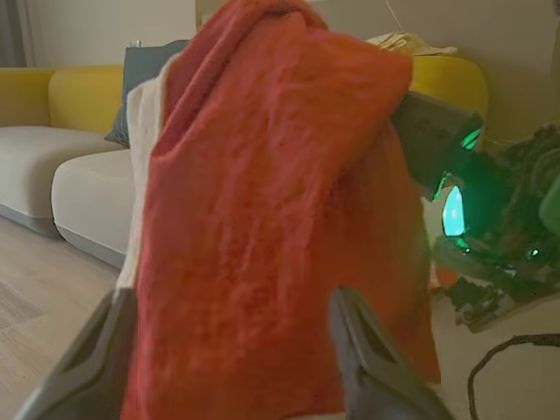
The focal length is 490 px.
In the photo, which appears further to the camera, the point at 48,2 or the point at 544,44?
the point at 48,2

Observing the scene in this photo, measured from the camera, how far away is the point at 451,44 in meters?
1.594

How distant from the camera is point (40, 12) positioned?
3.182 metres

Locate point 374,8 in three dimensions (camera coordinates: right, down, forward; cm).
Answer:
(31.4, -67.6, 172.6)

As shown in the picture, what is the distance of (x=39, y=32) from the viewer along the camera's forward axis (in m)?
3.253

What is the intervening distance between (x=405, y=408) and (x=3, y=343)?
4.302 feet

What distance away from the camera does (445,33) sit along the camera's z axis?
5.251 feet

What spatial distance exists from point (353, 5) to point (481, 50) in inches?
18.65

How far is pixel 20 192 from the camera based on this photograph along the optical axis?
71.25 inches

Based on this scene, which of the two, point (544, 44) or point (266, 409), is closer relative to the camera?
point (266, 409)

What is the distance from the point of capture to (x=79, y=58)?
299.9cm

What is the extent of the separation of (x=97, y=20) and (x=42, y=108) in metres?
0.597

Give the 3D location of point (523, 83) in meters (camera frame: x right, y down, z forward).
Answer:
(0.699, -0.364, 1.490)

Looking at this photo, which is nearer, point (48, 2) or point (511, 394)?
point (511, 394)

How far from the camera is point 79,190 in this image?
1557mm

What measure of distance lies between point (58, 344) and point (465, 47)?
1.438 m

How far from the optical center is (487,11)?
1517 mm

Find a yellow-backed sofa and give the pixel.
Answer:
(9, 129)
